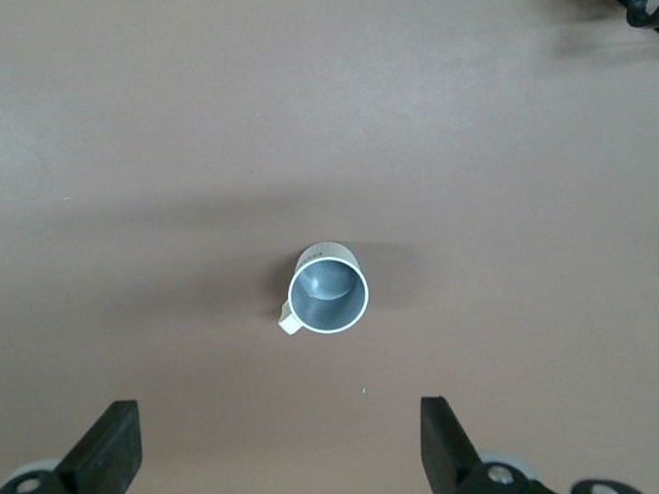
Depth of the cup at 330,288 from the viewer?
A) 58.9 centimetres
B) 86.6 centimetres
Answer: A)
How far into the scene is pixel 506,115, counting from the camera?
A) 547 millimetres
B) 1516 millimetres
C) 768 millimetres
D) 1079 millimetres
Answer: A)
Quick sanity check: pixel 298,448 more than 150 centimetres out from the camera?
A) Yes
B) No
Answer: B)
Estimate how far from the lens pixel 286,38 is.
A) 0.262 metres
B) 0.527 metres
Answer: B)
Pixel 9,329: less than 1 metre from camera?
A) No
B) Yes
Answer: B)
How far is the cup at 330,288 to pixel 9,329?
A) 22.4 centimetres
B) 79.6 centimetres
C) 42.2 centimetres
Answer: C)
